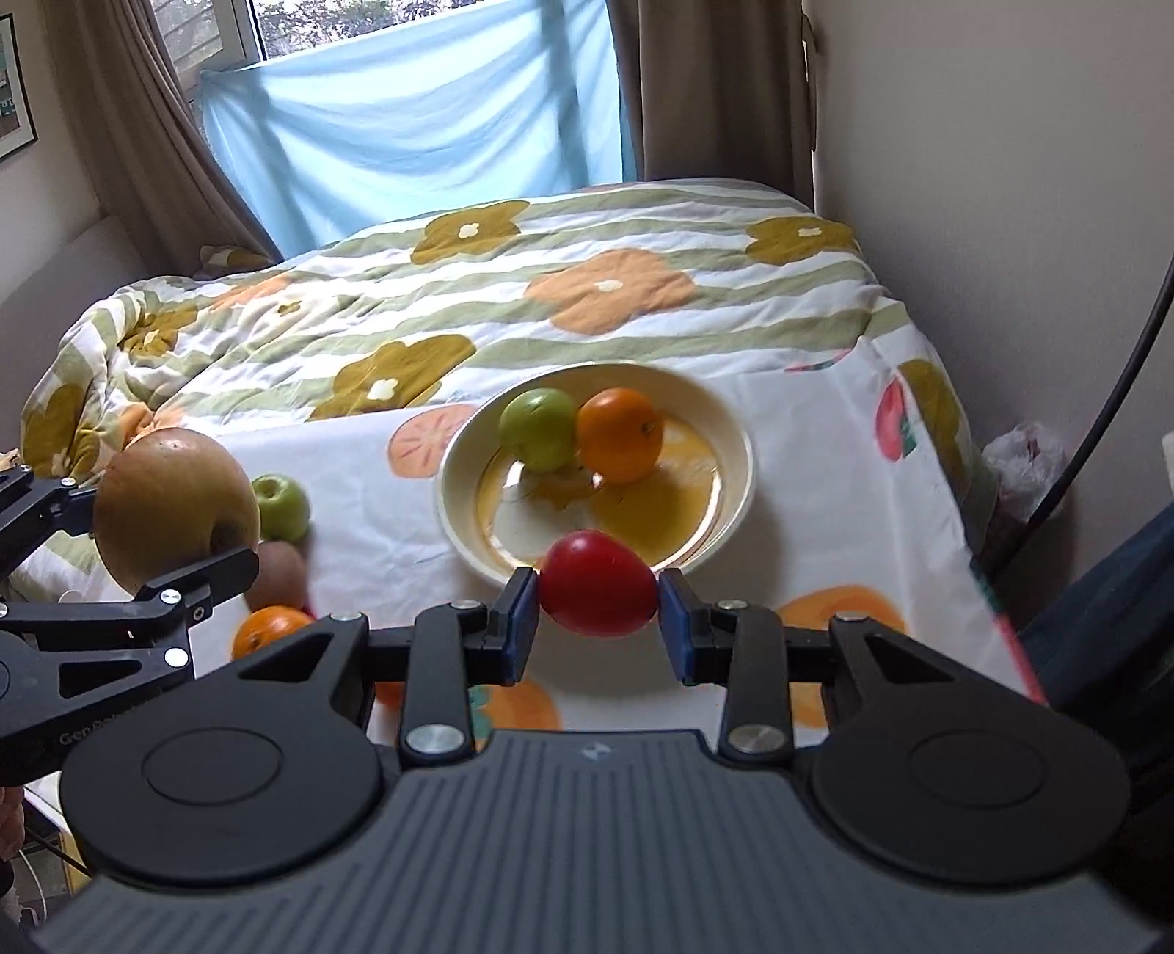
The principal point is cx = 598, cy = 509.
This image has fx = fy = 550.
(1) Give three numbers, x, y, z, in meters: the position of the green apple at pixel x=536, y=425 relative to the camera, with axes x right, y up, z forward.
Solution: (-0.036, 0.017, 0.346)
